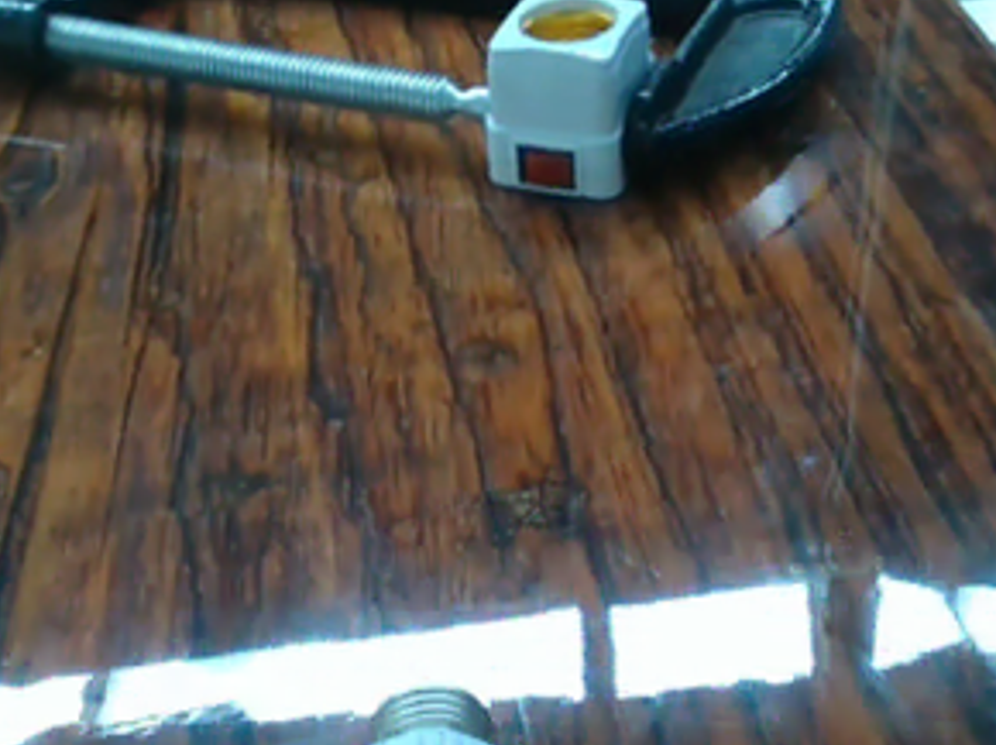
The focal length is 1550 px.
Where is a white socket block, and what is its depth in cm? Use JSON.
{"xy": [561, 80], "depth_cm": 44.7}
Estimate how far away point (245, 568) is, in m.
0.37
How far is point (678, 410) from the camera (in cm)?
39.8
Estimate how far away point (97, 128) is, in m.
0.53
